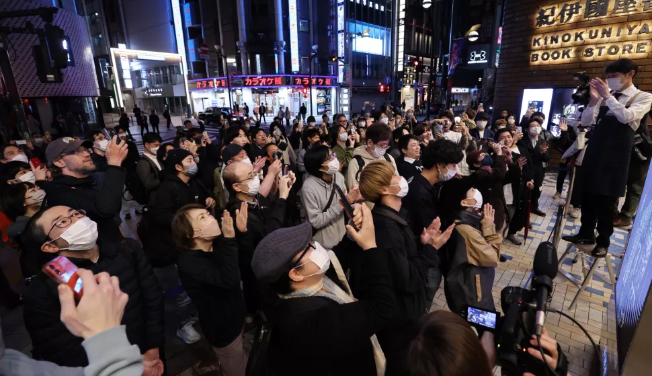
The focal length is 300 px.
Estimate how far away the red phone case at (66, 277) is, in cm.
125.4
